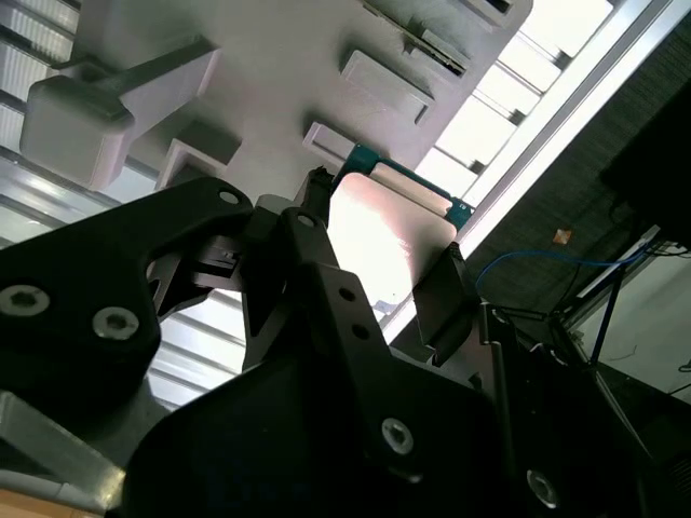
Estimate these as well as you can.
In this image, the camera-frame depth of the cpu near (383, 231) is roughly 5.9 inches.
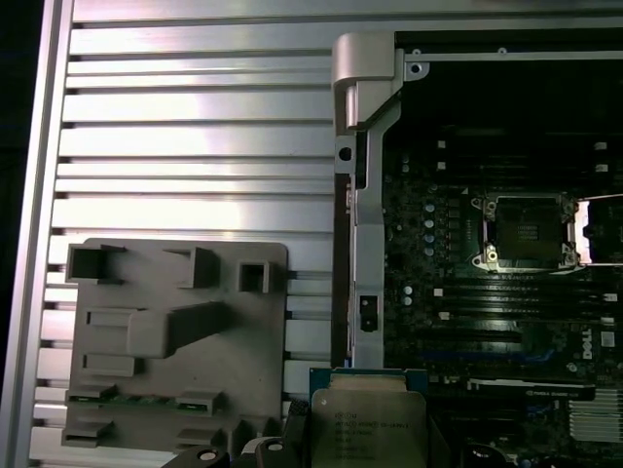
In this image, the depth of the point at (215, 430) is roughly 14.4 inches.
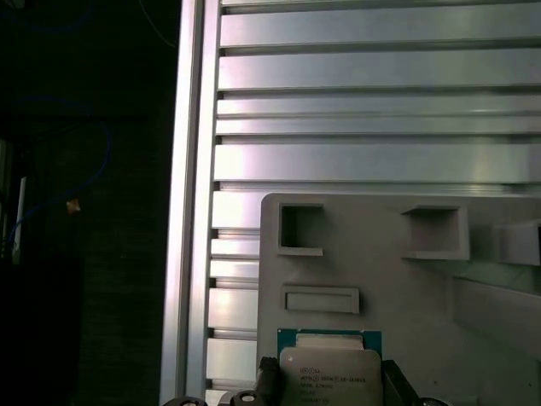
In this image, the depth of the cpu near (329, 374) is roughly 5.5 inches.
